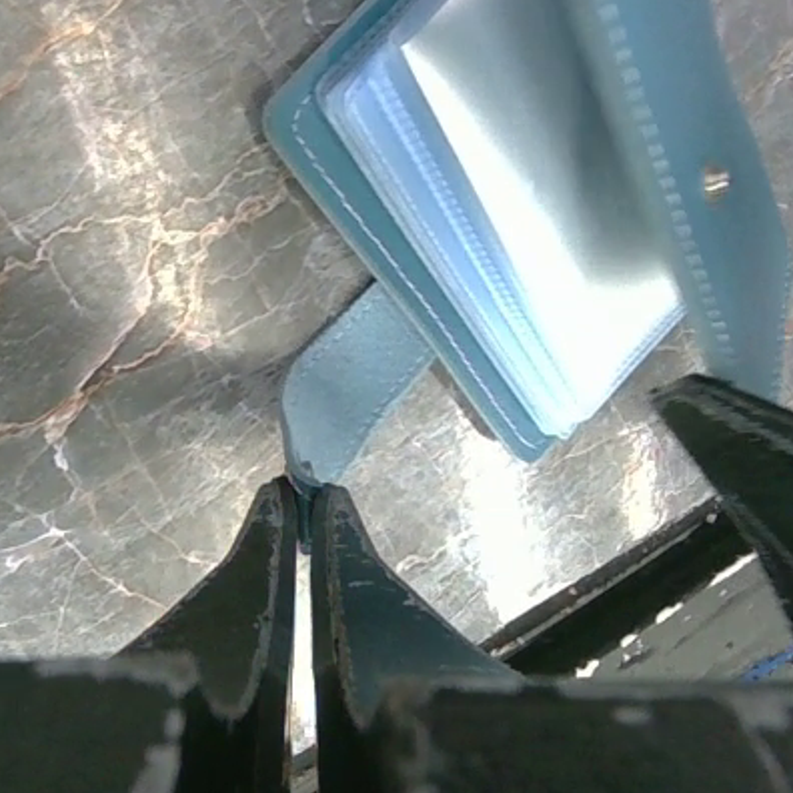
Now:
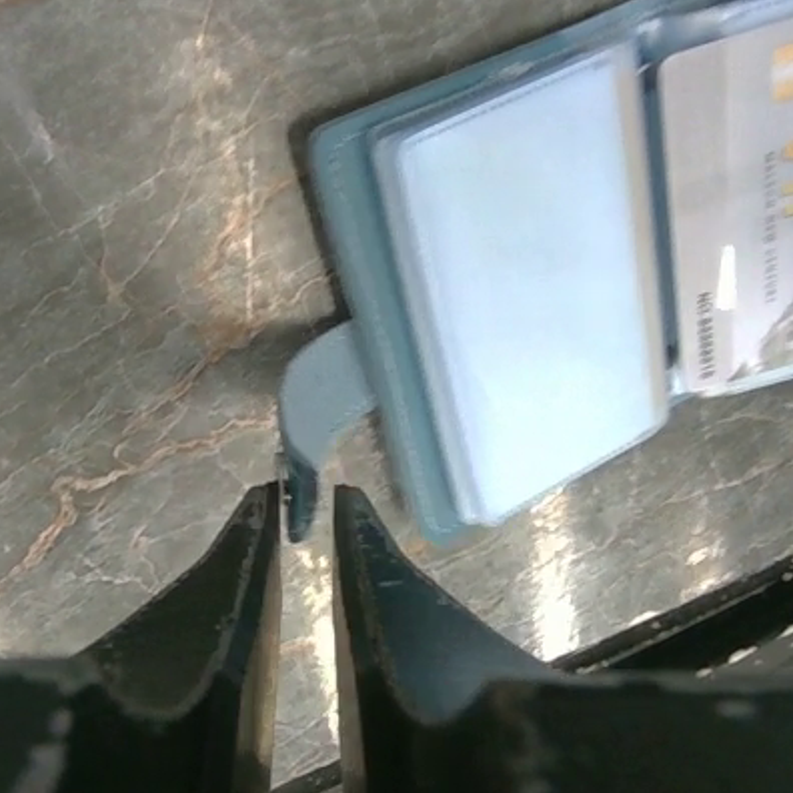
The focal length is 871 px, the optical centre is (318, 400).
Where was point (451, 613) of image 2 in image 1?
on the gripper
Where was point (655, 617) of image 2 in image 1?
[568, 587]
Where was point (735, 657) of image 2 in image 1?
[662, 616]
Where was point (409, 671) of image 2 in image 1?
on the gripper
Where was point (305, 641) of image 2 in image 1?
hidden
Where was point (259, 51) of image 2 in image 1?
out of view
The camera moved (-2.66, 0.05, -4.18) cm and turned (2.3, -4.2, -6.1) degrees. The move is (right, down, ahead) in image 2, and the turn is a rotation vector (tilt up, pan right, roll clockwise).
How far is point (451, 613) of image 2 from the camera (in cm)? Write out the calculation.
Match in image 1: it moves with the camera, so can't triangulate
Estimated depth ≈ 9.2 cm
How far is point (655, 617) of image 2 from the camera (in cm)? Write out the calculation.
Match in image 1: (568, 587)
Lens distortion: small
With the camera's turn undone = (568, 587) rotated by (-2.3, 4.2, 6.1) degrees = (617, 659)
Parallax in y = 659 - 617 = 42 px
Pixels from centre = 659 - 400 = 259 px
Depth = (focal length * move down - pixels from centre * move ahead) / parallax = (871 * 0.05 - 259 * (-4.18)) / 42 = (43.55 - (-1082.62)) / 42 = 1126.17 / 42 = 26.8 cm
